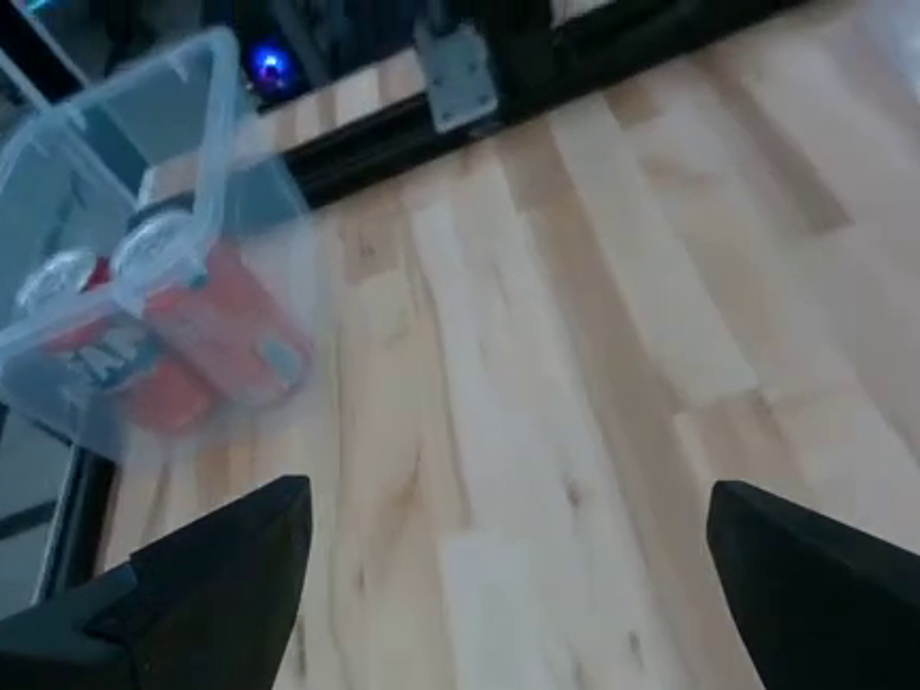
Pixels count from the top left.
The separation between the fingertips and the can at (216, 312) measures 31.5 cm.
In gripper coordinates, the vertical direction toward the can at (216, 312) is down.
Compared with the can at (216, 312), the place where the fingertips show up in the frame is lower.
